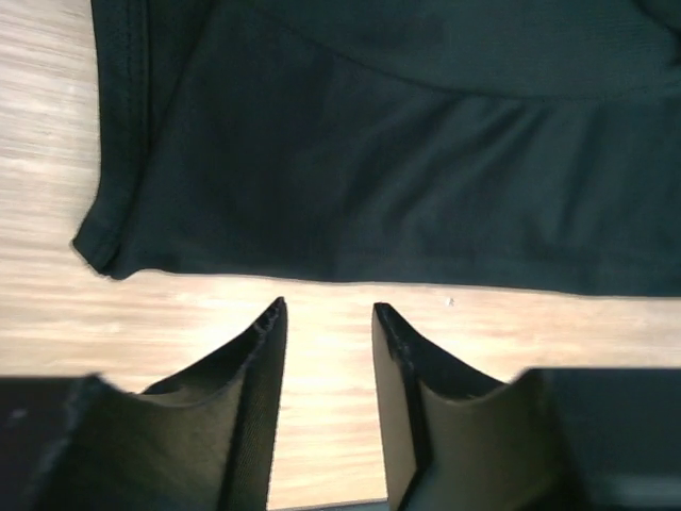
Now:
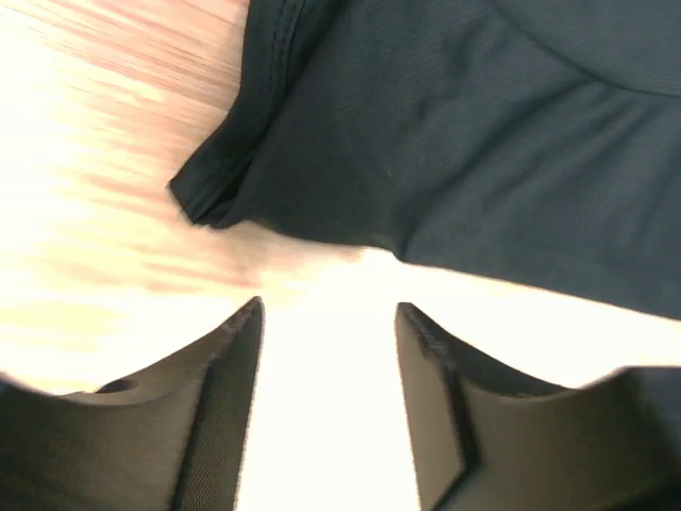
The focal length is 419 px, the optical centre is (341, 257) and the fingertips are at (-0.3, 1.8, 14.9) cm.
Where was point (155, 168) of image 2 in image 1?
[58, 226]
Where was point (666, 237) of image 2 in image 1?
[596, 224]
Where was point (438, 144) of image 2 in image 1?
[320, 179]
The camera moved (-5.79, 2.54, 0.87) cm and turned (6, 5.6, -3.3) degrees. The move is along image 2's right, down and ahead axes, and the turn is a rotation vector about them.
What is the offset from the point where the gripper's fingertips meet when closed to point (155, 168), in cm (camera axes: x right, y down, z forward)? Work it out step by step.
Match in image 1: (58, 226)
Lens distortion: small
Corrected for the turn = (58, 226) rotated by (-6, -5.6, 3.3) degrees = (-3, 251)
Shift in x = -3 - 155 = -158 px
Pixels from centre = -3 - 341 = -344 px
Depth = (focal length * move right - pixels from centre * move ahead) / shift = (419 * (-5.79) - (-344) * 0.87) / (-158) = (-2426.01 - (-299.28)) / (-158) = -2126.73 / (-158) = 13.5 cm
Right of the camera = (x - centre x) * depth / focal length = (155 - 341) * 13.5 / 419 = -6.0 cm
Down from the camera = (y - centre y) * depth / focal length = (168 - 257) * 13.5 / 419 = -2.9 cm
From the fingertips = (right, down, depth) - fingertips = (-6.0, -2.9, 13.5) - (-0.3, 1.8, 14.9) = (-5.7, -4.7, -1.4) cm
Between the fingers? no
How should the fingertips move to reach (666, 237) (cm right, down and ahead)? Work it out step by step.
Match in image 1: (596, 224)
Lens distortion: small
Corrected for the turn = (596, 224) rotated by (-6, -5.6, 3.3) degrees = (543, 281)
Shift in x = 543 - 666 = -123 px
Pixels from centre = 543 - 341 = 202 px
Depth = (focal length * move right - pixels from centre * move ahead) / shift = (419 * (-5.79) - 202 * 0.87) / (-123) = (-2426.01 - 175.74) / (-123) = -2601.75 / (-123) = 21.2 cm
Right of the camera ~ 16.7 cm
Down from the camera ~ -1.0 cm
From the fingertips = (right, down, depth) - fingertips = (16.7, -1.0, 21.2) - (-0.3, 1.8, 14.9) = (17.0, -2.8, 6.3) cm
Between the fingers? no
